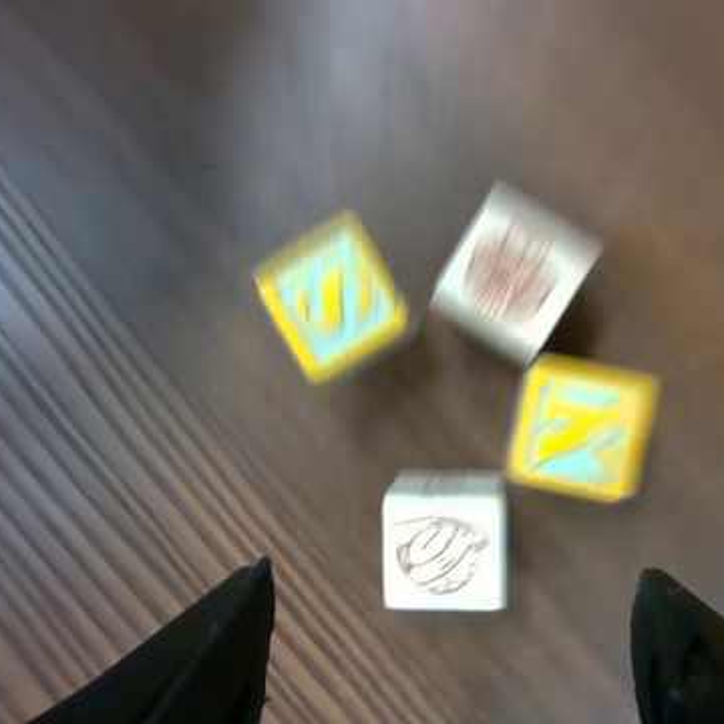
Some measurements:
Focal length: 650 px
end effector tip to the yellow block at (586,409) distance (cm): 7.6
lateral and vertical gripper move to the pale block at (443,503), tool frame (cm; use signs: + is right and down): (-0.3, 2.9)
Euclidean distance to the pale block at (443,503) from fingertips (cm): 6.8
